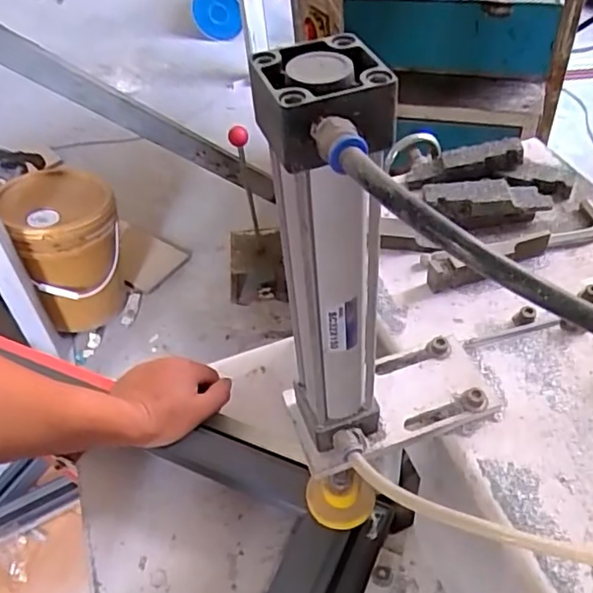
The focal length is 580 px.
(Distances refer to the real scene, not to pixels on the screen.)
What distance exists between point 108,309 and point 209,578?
137.9 centimetres

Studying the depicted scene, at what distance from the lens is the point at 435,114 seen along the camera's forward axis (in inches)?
44.61

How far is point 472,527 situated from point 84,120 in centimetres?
258.6

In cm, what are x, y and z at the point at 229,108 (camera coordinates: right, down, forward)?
(-31.6, -88.9, 280.2)

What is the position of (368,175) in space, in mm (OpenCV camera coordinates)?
(24, -40, 190)

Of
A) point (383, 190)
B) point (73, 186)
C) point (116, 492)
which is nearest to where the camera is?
point (383, 190)

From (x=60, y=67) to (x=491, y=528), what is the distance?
128.3 cm

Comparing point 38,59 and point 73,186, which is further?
point 73,186

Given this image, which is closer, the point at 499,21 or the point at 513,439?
the point at 513,439

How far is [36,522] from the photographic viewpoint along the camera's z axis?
1332 millimetres

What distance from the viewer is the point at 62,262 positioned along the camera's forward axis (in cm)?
154.0

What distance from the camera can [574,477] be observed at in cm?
35.6

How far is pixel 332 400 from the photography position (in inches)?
13.80

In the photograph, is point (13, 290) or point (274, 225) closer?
point (13, 290)

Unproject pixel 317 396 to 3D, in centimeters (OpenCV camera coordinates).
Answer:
(1.3, 6.1, 34.6)

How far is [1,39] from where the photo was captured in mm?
1186

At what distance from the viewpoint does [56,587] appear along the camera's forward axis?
1263mm

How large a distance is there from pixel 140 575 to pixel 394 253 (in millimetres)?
379

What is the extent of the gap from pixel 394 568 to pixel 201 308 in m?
1.325

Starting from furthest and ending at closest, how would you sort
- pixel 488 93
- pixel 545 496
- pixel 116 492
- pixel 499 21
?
1. pixel 488 93
2. pixel 499 21
3. pixel 116 492
4. pixel 545 496

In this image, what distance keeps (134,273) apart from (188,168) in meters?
0.733

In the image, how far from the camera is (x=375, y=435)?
377 mm

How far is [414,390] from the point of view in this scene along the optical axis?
403mm
